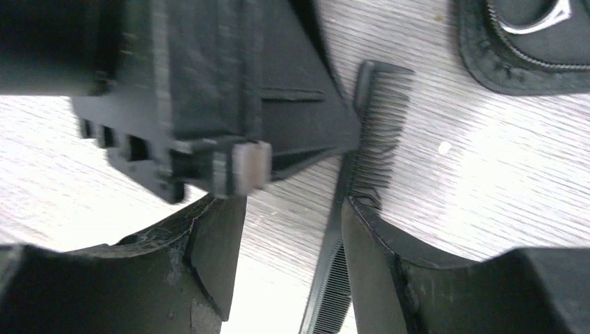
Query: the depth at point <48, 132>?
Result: 19.0 cm
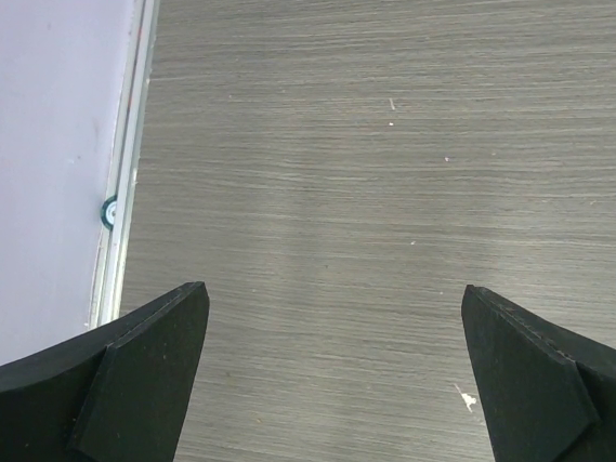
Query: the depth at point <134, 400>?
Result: 10.0 cm
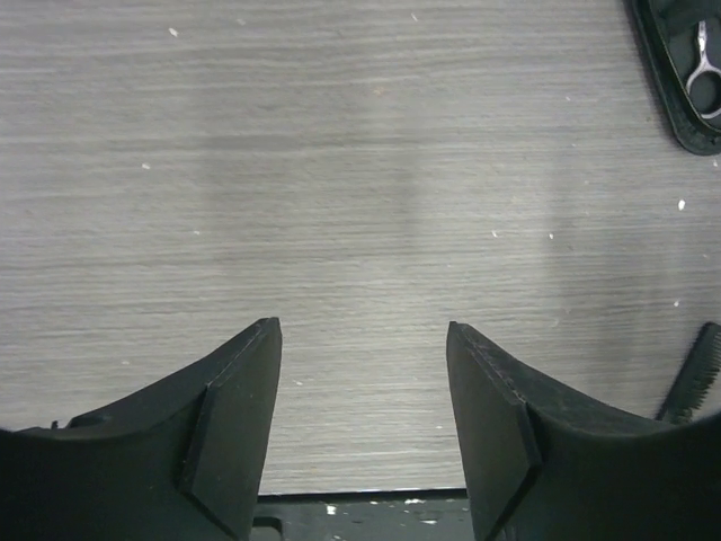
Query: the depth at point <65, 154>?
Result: 27.3 cm
